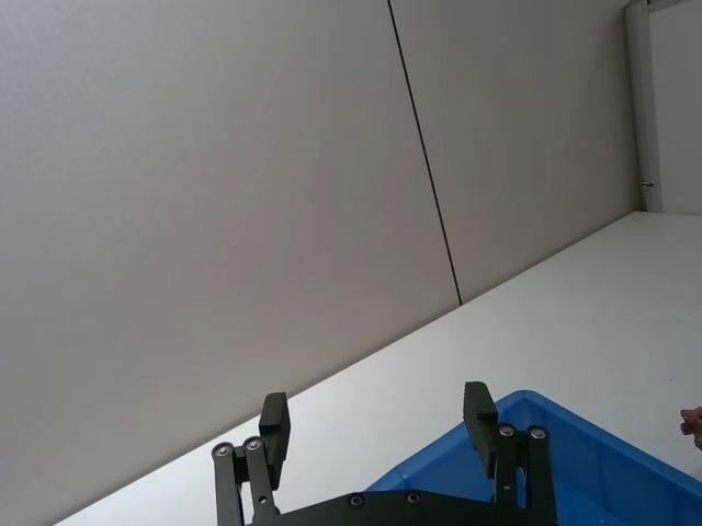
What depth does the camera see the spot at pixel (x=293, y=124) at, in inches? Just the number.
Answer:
20.1
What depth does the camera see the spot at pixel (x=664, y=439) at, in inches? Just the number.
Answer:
13.8
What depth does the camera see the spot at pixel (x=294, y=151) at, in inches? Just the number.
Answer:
20.3
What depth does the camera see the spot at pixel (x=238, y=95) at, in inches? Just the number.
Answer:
18.9
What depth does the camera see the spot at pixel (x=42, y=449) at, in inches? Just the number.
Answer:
17.3
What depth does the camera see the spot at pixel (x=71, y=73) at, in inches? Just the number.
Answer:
16.2
